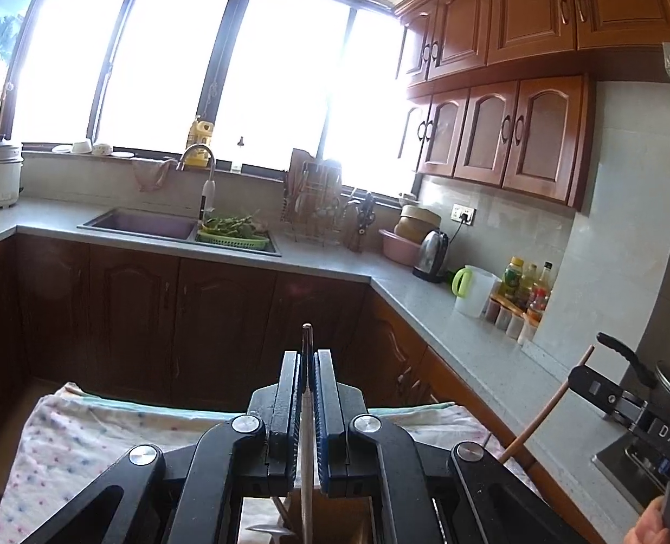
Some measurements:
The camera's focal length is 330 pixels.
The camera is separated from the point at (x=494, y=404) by 62.0 cm.
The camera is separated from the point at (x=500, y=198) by 138.7 cm.
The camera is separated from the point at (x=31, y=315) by 92.8 cm.
